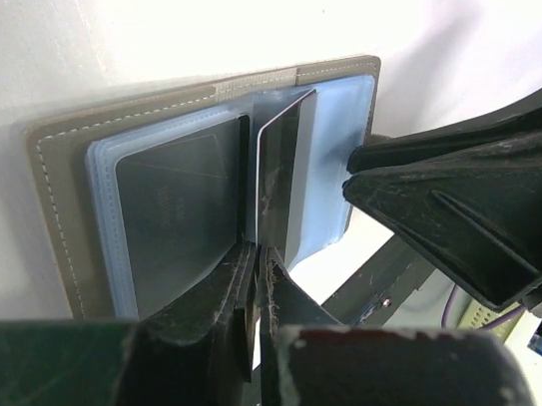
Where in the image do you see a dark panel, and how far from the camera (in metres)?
(180, 212), 0.129 metres

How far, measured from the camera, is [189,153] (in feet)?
0.40

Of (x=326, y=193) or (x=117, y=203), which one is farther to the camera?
(x=326, y=193)

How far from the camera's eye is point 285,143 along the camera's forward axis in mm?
152

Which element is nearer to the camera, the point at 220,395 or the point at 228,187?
the point at 220,395

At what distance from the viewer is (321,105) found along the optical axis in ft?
0.53

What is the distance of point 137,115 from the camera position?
11.4cm

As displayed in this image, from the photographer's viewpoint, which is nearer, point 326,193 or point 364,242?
point 326,193

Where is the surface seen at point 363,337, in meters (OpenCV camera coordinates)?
(0.008, 0.011, 0.032)

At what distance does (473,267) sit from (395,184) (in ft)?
0.16

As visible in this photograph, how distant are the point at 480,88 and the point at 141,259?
0.30 meters

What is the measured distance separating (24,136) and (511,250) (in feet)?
0.55

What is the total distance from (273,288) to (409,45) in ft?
0.55

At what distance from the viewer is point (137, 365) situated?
0.112ft

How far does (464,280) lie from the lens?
161 millimetres

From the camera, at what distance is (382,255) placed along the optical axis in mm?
315

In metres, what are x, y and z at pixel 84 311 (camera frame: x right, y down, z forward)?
(-0.062, 0.036, 0.128)

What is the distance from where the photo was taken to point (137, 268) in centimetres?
12.7
